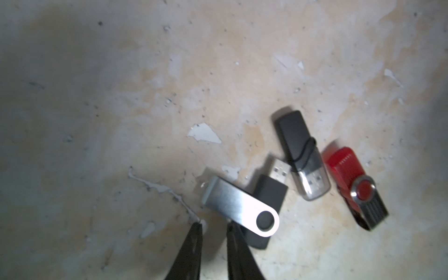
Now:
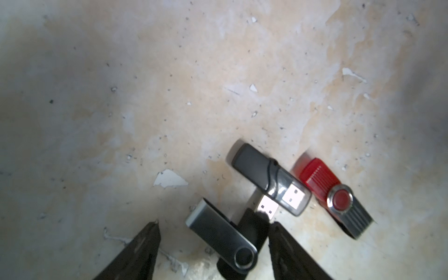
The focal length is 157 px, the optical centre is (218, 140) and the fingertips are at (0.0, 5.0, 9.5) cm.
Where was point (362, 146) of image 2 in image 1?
[388, 147]
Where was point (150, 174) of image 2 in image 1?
[186, 124]
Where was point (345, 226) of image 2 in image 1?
[361, 216]
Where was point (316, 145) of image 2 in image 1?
[347, 135]
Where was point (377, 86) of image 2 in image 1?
[411, 94]
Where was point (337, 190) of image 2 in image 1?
[362, 180]
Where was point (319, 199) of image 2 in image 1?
[341, 187]
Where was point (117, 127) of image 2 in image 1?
[162, 68]
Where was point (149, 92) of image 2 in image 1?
[200, 41]
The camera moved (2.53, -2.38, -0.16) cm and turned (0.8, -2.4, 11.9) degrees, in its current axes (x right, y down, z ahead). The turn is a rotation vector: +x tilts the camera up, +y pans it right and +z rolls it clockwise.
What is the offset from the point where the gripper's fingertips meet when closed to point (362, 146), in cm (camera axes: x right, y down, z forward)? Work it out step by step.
Same point in image 1: (388, 147)
Lens distortion: small
With the camera's turn undone = (388, 147) rotated by (-0.8, 2.4, -11.9) degrees = (401, 112)
Disparity in x = 401 - 362 = 39 px
Pixels from centre = 401 - 218 = 183 px
Depth = (focal length · move right - pixels from centre · move ahead) / disparity = (157 · 2.53 - 183 · (-0.16)) / 39 = (397.21 - (-29.28)) / 39 = 426.49 / 39 = 10.9 cm
Right of the camera = (x - centre x) · depth / focal length = (362 - 218) · 10.9 / 157 = 10.0 cm
Down from the camera = (y - centre y) · depth / focal length = (146 - 140) · 10.9 / 157 = 0.4 cm
Offset = (right, down, depth) - fingertips = (10.0, 0.4, 10.9) - (0.0, 5.0, 9.5) = (10.0, -4.6, 1.4) cm
Would the fingertips close on that exact spot? no
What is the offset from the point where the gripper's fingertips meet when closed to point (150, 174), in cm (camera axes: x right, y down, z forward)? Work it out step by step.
Same point in image 1: (186, 124)
Lens distortion: small
With the camera's turn undone = (186, 124) rotated by (-0.8, 2.4, -11.9) degrees = (190, 133)
Disparity in y = 133 - 174 = -41 px
Pixels from centre = 133 - 140 = -7 px
Depth = (focal length · move down - pixels from centre · move ahead) / disparity = (157 · (-2.38) - (-7) · (-0.16)) / (-41) = (-373.66 - 1.12) / (-41) = -374.78 / (-41) = 9.1 cm
Right of the camera = (x - centre x) · depth / focal length = (150 - 218) · 9.1 / 157 = -3.9 cm
Down from the camera = (y - centre y) · depth / focal length = (174 - 140) · 9.1 / 157 = 2.0 cm
Offset = (right, down, depth) - fingertips = (-3.9, 2.0, 9.1) - (0.0, 5.0, 9.5) = (-3.9, -3.0, -0.4) cm
Would the fingertips close on that exact spot? no
